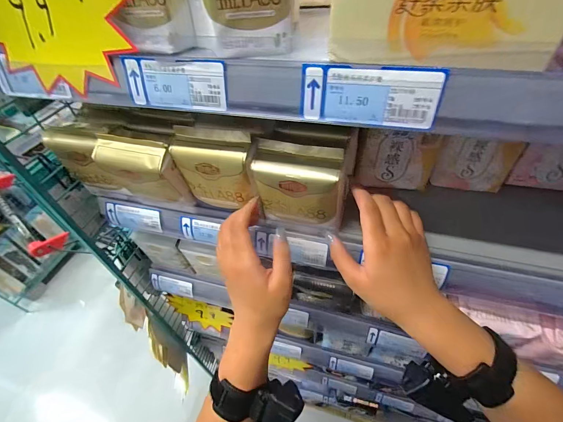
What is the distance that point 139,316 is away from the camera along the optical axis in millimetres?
601

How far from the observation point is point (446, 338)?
0.260m

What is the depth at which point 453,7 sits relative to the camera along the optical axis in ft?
0.526

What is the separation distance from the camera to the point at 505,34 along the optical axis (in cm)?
16.1

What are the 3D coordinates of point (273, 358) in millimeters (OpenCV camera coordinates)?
(-23, 413, 784)

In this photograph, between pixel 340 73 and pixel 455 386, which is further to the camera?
pixel 455 386

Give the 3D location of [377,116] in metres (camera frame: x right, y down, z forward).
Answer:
(0.069, -0.069, 0.204)

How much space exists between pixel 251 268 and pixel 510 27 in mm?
256

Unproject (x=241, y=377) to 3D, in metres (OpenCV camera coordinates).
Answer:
(-0.042, 0.173, 0.292)

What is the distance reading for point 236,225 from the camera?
0.293 metres

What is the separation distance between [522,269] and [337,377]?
611 millimetres

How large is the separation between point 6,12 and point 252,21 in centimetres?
21.8

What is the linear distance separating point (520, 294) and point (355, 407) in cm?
67.6

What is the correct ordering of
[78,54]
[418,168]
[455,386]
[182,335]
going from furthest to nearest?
[182,335] → [418,168] → [455,386] → [78,54]

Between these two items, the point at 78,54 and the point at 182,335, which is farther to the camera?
the point at 182,335

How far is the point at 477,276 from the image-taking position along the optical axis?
344 millimetres

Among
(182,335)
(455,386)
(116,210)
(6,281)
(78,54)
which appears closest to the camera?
(78,54)

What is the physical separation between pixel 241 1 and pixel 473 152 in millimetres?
318

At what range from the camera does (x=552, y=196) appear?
378 mm

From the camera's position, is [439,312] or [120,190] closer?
[439,312]

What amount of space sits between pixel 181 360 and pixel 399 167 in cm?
73.7

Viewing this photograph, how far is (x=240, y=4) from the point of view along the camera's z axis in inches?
7.81

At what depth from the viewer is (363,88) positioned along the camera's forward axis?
197mm
